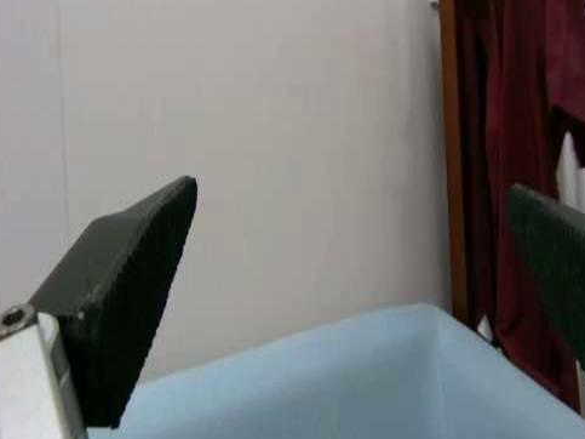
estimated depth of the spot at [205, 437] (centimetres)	52
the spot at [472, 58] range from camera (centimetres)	85
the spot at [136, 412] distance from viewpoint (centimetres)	51
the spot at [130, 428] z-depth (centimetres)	49
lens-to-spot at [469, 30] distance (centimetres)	85
